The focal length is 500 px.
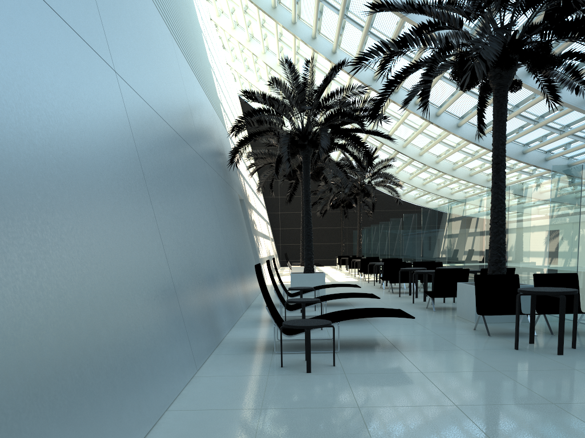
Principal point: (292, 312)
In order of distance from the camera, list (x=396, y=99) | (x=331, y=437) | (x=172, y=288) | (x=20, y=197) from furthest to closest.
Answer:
(x=396, y=99) → (x=172, y=288) → (x=331, y=437) → (x=20, y=197)

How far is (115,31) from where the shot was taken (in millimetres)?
5560

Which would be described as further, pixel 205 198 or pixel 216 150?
pixel 216 150

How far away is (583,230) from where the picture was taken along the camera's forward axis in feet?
27.3

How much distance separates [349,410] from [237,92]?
123 ft

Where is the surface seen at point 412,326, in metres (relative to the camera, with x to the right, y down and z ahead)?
(2.04, 0.25, 8.43)

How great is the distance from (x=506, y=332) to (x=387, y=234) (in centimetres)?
1820

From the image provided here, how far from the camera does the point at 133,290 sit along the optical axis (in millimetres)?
4128

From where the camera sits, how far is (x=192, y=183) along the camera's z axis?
821 cm

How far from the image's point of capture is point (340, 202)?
3538cm

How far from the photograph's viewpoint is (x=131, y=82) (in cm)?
575

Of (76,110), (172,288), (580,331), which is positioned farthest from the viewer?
(580,331)

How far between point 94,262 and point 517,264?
9667mm

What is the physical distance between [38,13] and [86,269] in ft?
6.24

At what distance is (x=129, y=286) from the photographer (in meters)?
4.04

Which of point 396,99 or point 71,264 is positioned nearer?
point 71,264

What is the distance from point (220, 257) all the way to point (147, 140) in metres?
3.65

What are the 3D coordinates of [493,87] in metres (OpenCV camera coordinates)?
(3.53, -3.94, 8.75)

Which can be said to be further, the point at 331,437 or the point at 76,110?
the point at 76,110

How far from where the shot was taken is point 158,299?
4.75m

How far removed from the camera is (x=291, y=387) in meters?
4.85

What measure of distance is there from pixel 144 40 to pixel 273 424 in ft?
20.0

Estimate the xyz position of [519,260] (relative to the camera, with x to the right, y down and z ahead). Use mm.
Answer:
(4873, -1088, 10688)
